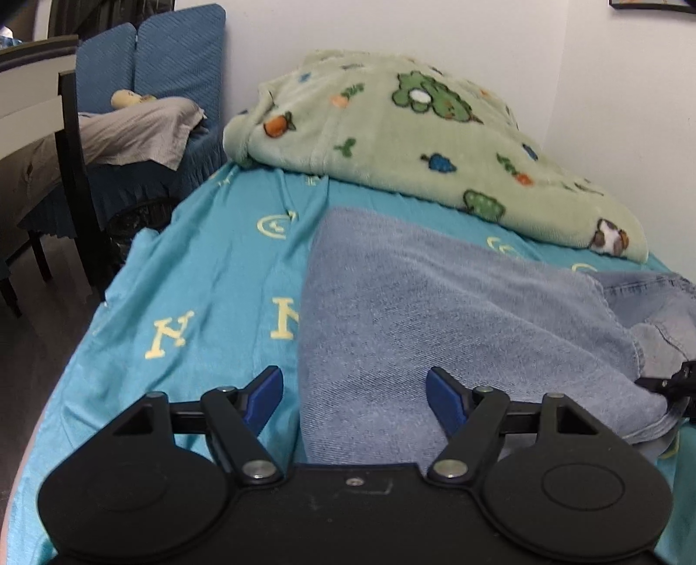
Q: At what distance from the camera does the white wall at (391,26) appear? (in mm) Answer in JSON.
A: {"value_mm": 791}
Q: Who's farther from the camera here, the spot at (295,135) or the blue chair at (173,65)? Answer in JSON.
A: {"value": "blue chair at (173,65)"}
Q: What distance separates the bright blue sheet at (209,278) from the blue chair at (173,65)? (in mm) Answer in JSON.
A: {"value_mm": 997}
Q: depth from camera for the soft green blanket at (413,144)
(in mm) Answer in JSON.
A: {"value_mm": 498}
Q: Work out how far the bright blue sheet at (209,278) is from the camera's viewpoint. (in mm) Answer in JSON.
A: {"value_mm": 285}
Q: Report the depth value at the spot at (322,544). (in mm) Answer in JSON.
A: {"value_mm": 41}
